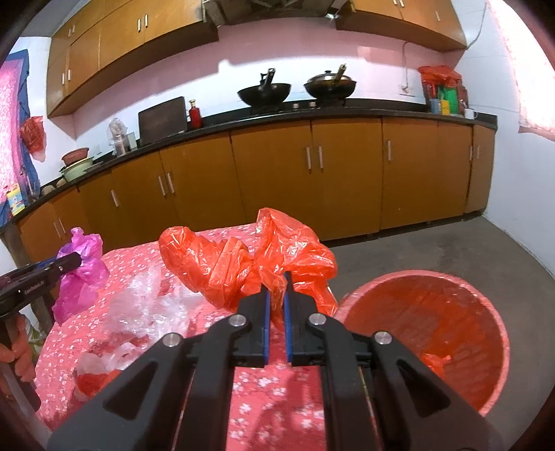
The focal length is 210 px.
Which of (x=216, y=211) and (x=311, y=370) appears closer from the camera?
(x=311, y=370)

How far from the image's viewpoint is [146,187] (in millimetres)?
1000

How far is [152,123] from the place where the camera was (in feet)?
4.175

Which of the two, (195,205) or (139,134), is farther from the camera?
(139,134)

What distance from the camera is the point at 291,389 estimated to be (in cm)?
17.6

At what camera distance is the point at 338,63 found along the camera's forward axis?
1177mm

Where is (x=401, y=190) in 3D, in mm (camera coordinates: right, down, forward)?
(719, -209, 1062)

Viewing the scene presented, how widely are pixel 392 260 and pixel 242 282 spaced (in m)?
1.135

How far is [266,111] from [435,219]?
1294 millimetres

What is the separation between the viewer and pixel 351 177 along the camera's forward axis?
3.362 ft

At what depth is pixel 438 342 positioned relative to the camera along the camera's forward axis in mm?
268

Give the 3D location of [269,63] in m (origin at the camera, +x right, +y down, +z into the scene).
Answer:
(-0.053, -1.153, 1.183)

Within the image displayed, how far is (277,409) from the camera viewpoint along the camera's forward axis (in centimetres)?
15.6

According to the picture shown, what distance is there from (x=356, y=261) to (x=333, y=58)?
1419 mm

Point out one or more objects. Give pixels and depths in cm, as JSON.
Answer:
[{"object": "red basket", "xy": [427, 333], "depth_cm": 29.5}, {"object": "orange bag", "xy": [278, 257], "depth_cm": 13.1}]

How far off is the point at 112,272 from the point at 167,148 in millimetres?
729

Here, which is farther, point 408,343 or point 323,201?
point 323,201

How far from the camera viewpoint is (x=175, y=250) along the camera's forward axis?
138mm
